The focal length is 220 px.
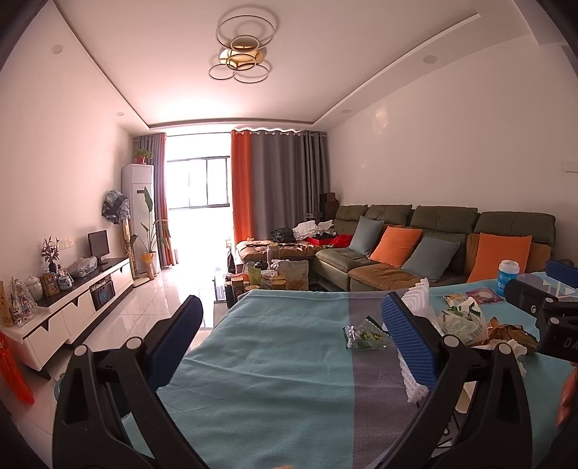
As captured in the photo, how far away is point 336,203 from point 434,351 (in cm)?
377.5

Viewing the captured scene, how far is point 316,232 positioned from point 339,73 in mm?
2140

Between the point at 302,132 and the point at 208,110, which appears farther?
the point at 302,132

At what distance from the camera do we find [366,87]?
222.4cm

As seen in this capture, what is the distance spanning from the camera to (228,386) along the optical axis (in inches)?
7.72

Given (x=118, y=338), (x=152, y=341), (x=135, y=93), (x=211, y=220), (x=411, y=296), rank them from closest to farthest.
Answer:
1. (x=152, y=341)
2. (x=411, y=296)
3. (x=118, y=338)
4. (x=135, y=93)
5. (x=211, y=220)

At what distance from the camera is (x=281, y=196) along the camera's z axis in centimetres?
384.1

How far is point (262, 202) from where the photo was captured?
12.222 ft

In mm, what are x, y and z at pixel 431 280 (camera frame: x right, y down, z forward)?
(1003, 353, 1341)

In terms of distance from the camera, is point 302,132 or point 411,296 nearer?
point 411,296

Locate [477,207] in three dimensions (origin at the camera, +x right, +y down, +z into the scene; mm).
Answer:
(1594, -208, 1395)

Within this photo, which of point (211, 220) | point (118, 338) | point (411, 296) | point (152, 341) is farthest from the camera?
point (211, 220)

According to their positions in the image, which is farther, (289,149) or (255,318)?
(289,149)

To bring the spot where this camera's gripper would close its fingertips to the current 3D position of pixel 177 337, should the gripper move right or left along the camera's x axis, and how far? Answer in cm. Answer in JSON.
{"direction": "left", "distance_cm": 4.8}

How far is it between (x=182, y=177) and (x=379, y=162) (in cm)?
320.5

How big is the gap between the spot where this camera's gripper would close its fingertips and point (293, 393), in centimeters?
14.9

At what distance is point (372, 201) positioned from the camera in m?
2.871

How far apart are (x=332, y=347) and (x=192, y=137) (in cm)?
411.3

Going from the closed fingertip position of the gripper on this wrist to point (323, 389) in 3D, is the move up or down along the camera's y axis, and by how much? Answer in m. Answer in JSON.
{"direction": "down", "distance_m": 0.136}

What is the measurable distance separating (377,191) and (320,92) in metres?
1.545

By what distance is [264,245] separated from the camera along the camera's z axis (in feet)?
9.291

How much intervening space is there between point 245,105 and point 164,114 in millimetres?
1249

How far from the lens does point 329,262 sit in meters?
2.208

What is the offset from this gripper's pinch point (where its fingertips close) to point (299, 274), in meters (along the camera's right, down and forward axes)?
(0.044, 0.204, 1.089)

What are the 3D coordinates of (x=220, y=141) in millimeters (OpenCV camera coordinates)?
(-1276, -1619, 3605)

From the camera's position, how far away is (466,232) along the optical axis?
4.417 feet

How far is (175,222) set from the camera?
3.549 m
